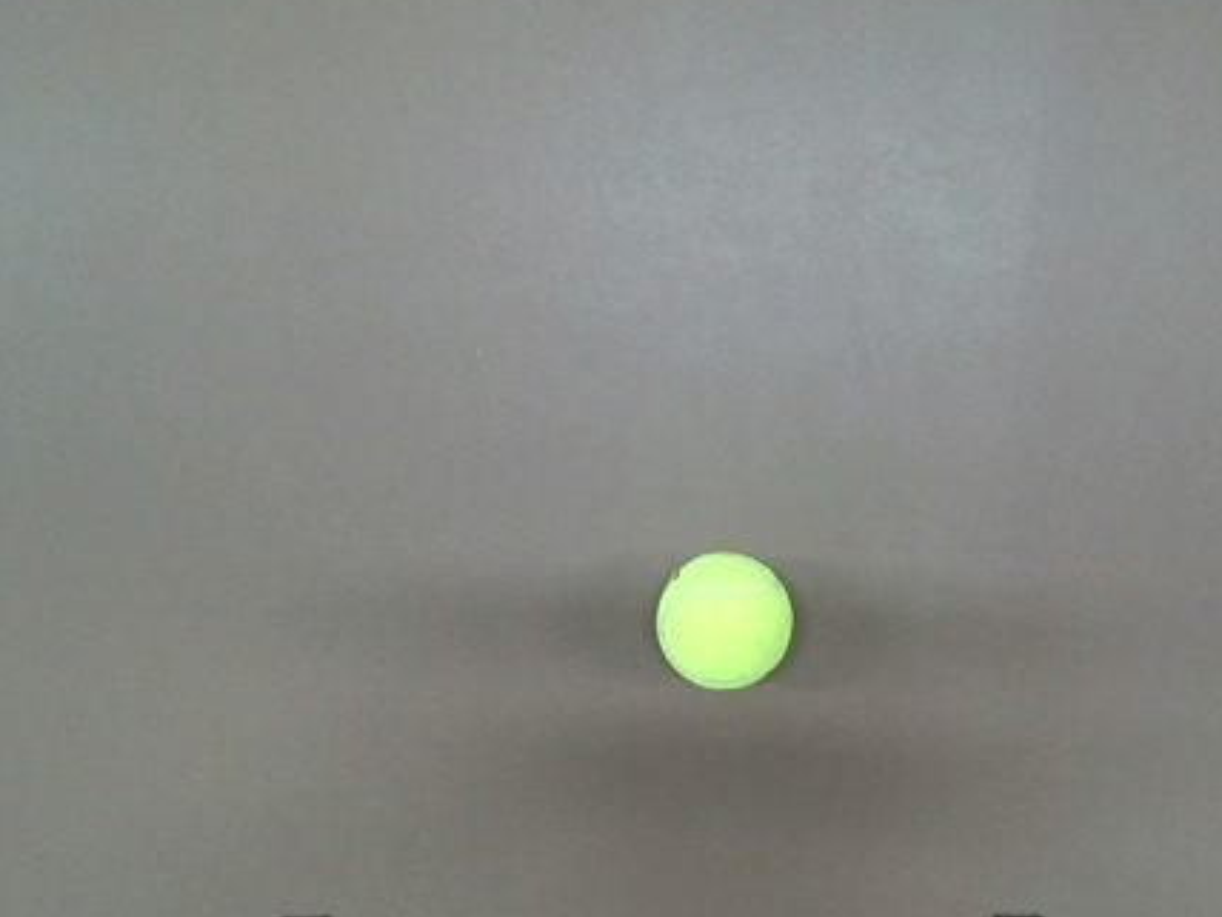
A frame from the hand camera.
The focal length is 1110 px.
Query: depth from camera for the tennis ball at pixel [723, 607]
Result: It's roughly 0.455 metres from the lens.
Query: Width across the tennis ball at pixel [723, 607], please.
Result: Just about 0.057 metres.
